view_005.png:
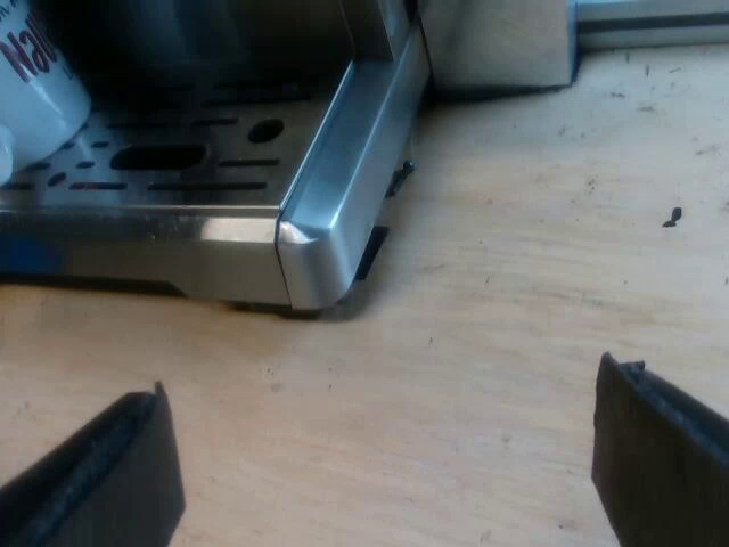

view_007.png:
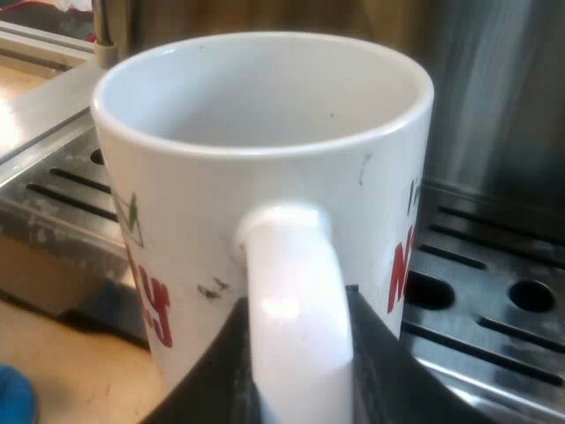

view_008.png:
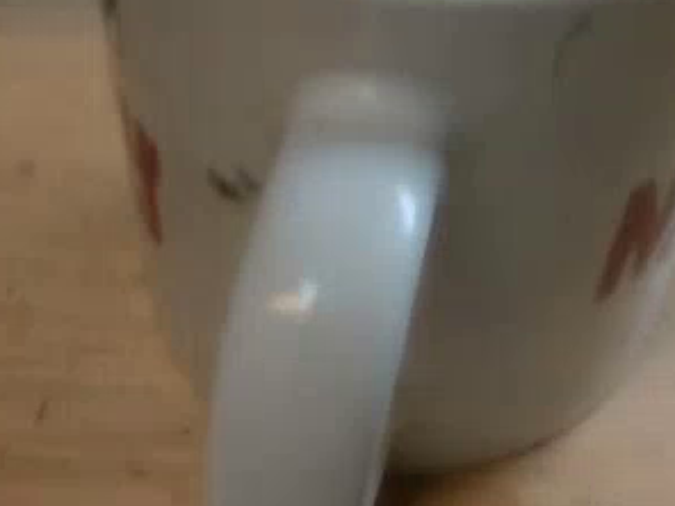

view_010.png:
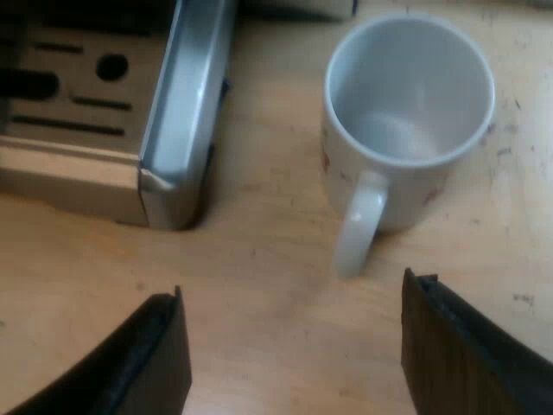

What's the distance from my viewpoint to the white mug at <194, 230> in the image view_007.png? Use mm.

117mm.

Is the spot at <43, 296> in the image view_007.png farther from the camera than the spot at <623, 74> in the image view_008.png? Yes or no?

Yes.

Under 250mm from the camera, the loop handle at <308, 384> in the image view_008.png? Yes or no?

Yes.

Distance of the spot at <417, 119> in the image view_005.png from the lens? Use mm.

418mm.

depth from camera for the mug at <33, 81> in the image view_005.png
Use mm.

361mm.

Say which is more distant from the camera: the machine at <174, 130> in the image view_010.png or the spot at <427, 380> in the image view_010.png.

The machine at <174, 130> in the image view_010.png.

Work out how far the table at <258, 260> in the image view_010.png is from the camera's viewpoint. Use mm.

332mm.

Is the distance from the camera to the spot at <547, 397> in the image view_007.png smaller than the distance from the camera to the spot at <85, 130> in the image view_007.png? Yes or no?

Yes.

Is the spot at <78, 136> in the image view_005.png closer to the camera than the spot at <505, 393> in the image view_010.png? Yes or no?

No.

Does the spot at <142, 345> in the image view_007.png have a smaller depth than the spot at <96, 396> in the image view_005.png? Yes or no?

Yes.

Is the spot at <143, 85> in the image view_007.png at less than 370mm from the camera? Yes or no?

Yes.

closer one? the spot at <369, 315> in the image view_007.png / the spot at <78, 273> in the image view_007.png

The spot at <369, 315> in the image view_007.png.

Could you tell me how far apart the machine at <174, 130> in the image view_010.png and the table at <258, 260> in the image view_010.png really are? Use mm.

95mm.

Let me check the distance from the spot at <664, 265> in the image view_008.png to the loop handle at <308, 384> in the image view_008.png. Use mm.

84mm.

